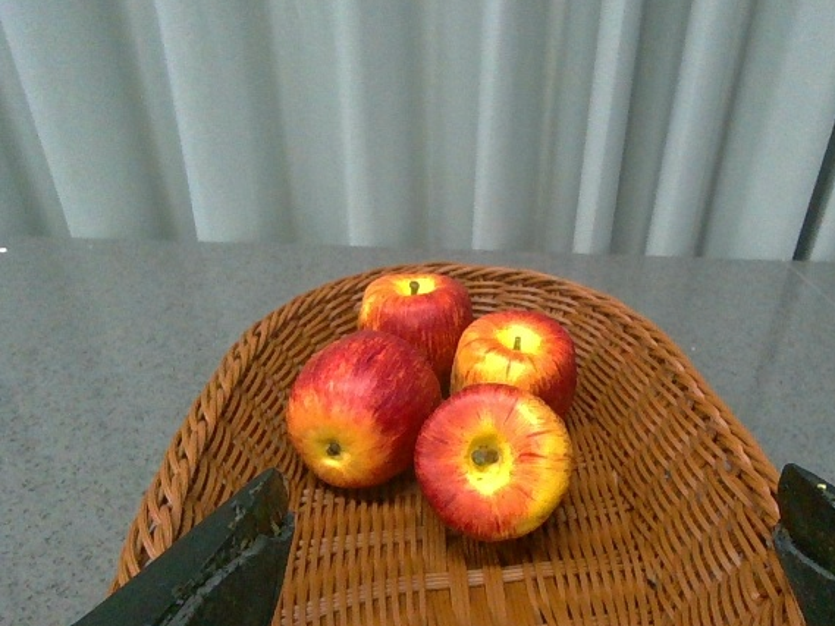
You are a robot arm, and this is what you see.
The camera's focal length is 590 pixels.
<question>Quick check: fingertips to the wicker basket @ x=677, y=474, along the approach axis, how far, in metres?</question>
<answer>0.128 m.</answer>
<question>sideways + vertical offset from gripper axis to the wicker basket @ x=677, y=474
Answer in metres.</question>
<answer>0.087 m to the right, 0.115 m down.</answer>
